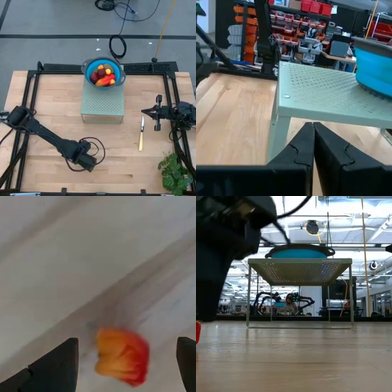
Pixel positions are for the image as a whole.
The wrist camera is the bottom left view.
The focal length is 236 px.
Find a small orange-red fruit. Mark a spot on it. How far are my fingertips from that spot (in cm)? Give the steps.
Where the fingertips would meet: pixel (126, 345), depth ~ 11.0 cm
Small orange-red fruit: pixel (122, 356), depth ~ 11.5 cm
Forward = object depth - fingertip depth = 11.5 - 11.0 = 0.5 cm
Right of the fingertips ~ -0.2 cm
Down from the fingertips ~ 0.6 cm
Distance = sqrt(forward**2 + right**2 + down**2) = sqrt(0.5**2 + (-0.2)**2 + 0.6**2) = 0.8 cm
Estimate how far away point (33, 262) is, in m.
0.116
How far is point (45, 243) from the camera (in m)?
0.115
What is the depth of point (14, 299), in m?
0.121
